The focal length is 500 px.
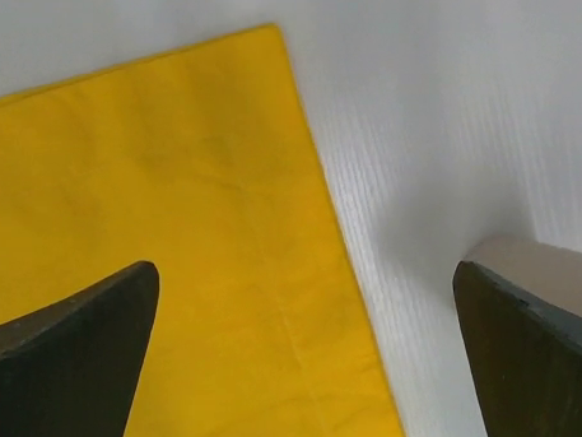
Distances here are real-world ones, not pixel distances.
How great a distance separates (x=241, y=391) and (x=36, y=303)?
11.9 cm

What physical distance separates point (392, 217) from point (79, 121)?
0.171m

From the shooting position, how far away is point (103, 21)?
24.2cm

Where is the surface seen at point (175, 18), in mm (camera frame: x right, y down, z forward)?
(-57, -99, 246)

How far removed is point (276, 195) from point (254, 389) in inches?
4.40

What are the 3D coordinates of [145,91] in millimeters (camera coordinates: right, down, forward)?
(-72, -63, 249)

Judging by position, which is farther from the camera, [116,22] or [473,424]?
[473,424]

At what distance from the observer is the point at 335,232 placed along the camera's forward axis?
27.6 centimetres

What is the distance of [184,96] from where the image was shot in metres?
0.252

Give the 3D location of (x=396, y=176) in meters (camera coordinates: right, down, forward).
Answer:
(0.059, -0.023, 0.275)

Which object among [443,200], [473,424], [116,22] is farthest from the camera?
[473,424]

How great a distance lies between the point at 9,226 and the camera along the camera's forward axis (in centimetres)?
25.4

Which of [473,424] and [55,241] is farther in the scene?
[473,424]

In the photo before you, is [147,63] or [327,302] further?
[327,302]

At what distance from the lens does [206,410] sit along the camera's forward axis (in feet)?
0.940

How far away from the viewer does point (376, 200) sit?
276 millimetres

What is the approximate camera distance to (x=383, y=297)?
0.288 m

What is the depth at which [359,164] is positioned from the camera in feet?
0.888

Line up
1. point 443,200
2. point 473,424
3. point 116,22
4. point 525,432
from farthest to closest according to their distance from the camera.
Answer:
1. point 473,424
2. point 443,200
3. point 116,22
4. point 525,432

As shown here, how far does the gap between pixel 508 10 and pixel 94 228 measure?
0.824 ft

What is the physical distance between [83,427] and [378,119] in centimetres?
20.9

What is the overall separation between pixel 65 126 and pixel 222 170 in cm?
7.9

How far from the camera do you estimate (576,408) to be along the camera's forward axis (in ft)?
0.265
